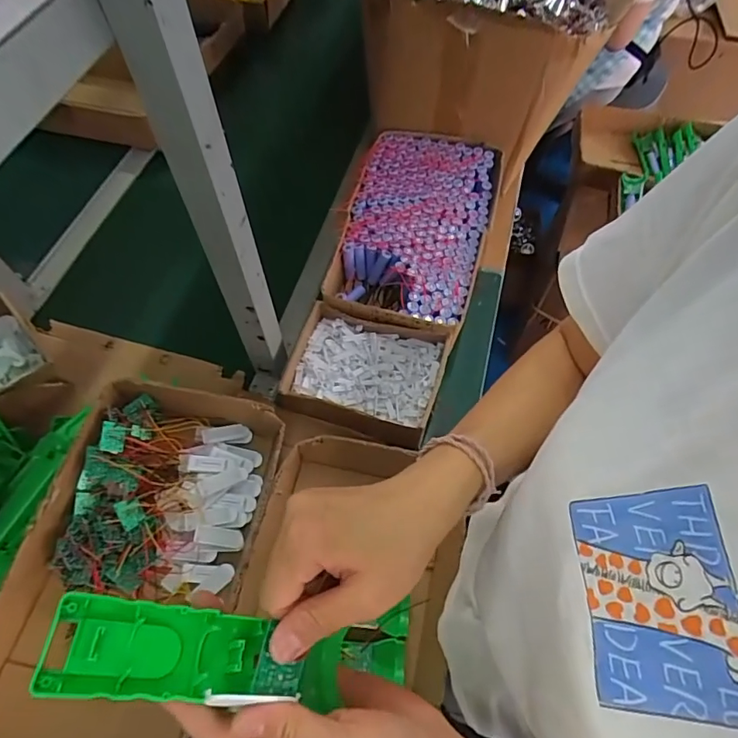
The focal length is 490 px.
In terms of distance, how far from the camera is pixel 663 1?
1234 mm

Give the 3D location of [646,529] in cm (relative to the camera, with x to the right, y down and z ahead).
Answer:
(12.4, 7.1, 21.9)

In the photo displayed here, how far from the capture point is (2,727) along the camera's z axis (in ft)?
1.597

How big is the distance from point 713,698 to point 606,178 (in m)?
1.345

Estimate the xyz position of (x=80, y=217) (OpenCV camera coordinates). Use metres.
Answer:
(-0.597, -0.313, 1.018)

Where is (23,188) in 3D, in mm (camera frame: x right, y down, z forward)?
(-658, -343, 938)

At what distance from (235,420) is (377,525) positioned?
42.4cm

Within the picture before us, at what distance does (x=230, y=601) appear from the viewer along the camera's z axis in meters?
0.522

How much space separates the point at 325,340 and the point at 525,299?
135.3 centimetres

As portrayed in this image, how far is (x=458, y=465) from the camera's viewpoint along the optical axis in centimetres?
30.1

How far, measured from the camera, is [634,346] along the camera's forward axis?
0.258m

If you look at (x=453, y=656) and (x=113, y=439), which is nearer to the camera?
(x=453, y=656)

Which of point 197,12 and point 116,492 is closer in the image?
point 116,492

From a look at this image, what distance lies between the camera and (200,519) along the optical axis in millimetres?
574

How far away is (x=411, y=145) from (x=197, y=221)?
560mm

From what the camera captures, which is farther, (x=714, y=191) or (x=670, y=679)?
(x=714, y=191)

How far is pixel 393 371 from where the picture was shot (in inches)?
29.33

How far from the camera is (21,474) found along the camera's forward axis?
64.1cm

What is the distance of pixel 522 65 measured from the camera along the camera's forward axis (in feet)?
2.420

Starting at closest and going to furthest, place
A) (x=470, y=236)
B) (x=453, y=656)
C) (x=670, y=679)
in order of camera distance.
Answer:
(x=670, y=679), (x=453, y=656), (x=470, y=236)

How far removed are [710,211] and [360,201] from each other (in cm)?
68.4

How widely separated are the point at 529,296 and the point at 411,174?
3.891 feet

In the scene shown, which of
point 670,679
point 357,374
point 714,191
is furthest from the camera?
point 357,374
